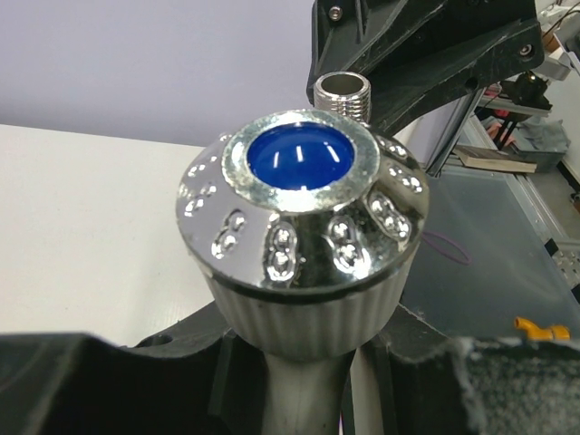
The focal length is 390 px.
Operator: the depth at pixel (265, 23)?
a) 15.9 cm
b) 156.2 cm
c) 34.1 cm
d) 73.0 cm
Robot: d
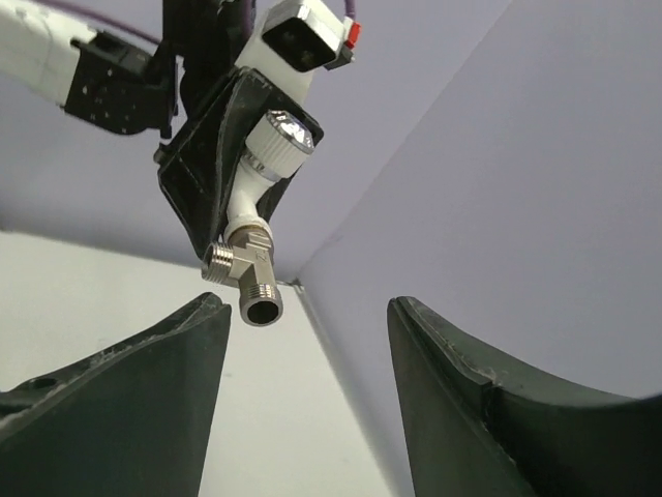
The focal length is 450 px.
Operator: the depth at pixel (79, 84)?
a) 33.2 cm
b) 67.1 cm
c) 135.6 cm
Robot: a
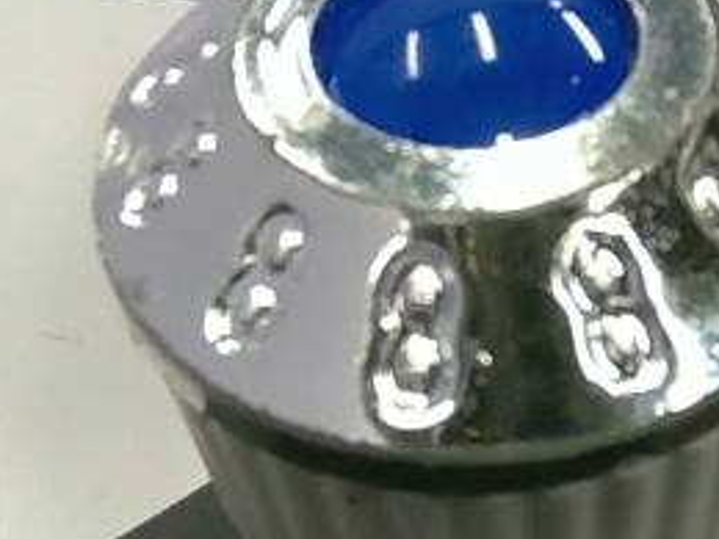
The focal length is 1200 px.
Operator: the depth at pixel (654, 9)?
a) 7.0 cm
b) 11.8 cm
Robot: a
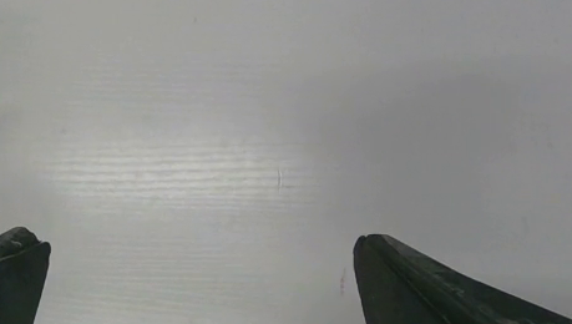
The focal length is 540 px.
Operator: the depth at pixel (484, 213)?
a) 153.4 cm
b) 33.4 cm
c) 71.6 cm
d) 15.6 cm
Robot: b
